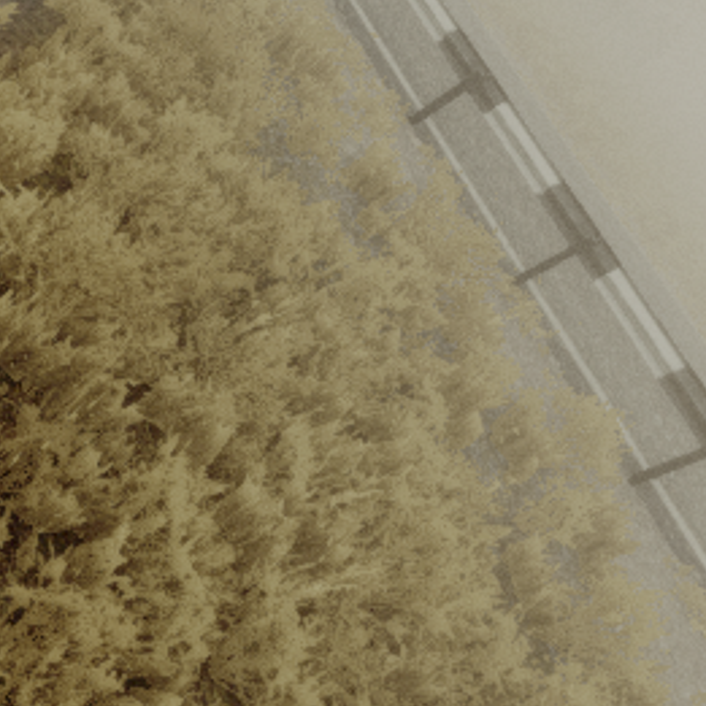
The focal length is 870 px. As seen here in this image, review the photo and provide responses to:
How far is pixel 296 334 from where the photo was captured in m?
5.24

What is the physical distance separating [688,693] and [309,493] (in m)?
4.34

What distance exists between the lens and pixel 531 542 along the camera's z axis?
622 cm

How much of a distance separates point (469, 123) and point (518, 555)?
615cm

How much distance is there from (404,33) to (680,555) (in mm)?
6242

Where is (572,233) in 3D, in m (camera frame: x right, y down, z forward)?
(2.11, -1.27, 9.34)

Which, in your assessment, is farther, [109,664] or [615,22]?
[615,22]

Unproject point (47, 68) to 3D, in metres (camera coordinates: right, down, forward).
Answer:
(-1.66, -1.53, 4.35)

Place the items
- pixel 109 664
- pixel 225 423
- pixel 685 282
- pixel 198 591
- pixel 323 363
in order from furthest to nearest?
1. pixel 685 282
2. pixel 323 363
3. pixel 225 423
4. pixel 198 591
5. pixel 109 664

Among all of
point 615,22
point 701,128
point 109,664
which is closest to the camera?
point 109,664

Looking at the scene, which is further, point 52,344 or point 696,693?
point 696,693

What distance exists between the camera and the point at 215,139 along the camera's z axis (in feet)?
16.4

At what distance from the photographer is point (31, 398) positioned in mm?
3672

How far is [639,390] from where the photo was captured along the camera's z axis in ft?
34.3

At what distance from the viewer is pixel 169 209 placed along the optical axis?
463 centimetres

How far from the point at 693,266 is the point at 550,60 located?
5.53 m

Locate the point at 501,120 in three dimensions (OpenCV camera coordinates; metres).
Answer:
(1.53, -2.49, 9.39)

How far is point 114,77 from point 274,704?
340cm

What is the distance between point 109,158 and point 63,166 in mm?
460

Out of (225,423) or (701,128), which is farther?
(701,128)

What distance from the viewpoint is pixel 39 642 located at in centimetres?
305

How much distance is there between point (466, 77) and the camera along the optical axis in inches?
376
